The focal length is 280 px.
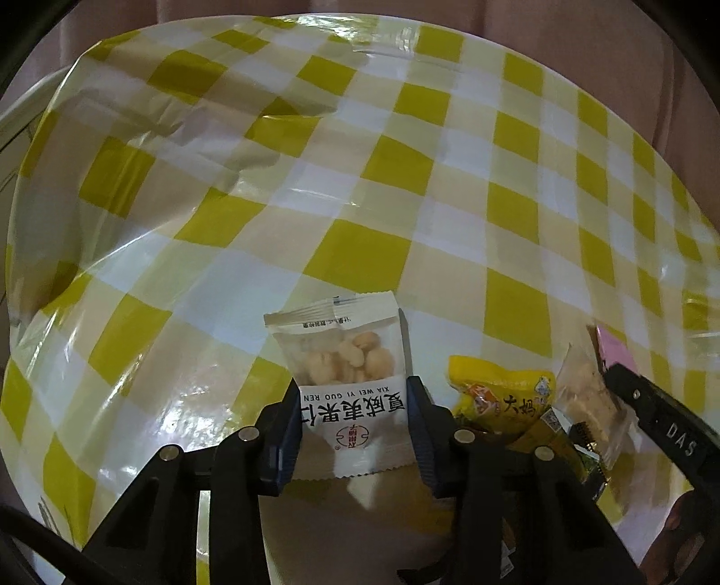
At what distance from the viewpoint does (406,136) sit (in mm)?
233

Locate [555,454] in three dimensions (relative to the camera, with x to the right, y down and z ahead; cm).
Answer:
(6.1, 4.4, 6.0)

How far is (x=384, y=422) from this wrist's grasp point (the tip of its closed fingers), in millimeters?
31

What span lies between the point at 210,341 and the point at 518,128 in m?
0.360

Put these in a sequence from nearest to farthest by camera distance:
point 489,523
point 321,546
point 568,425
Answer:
1. point 489,523
2. point 321,546
3. point 568,425

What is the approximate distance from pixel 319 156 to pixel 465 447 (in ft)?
0.777

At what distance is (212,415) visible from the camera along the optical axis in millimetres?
115

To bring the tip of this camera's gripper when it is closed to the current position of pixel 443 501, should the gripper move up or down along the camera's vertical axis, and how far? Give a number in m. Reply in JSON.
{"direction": "down", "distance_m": 0.055}

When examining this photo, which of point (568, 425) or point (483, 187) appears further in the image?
point (483, 187)

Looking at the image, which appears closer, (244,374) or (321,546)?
(321,546)

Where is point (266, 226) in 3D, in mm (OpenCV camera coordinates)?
(-63, -58, 183)

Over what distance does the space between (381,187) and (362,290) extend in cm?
10.4

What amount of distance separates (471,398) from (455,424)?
0.142 feet

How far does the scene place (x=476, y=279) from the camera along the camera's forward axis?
0.176m

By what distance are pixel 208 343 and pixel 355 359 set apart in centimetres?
8.2

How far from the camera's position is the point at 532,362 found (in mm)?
147

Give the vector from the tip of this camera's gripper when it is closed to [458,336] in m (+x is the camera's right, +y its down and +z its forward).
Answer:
(0.059, -0.019, 0.021)

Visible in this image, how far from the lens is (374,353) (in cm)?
11.1

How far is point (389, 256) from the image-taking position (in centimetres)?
17.8

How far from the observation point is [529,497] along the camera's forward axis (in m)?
0.052

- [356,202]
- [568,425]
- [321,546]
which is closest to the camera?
[321,546]

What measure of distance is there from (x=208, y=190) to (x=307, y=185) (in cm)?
8.4

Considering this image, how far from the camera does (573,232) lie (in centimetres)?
21.2

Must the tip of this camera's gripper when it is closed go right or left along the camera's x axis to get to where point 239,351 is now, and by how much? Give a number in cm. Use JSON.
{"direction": "left", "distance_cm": 5.9}

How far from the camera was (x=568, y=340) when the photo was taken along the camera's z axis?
0.518 feet

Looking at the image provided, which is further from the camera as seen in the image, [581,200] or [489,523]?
[581,200]

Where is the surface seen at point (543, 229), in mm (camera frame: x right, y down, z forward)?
(177, -75, 211)
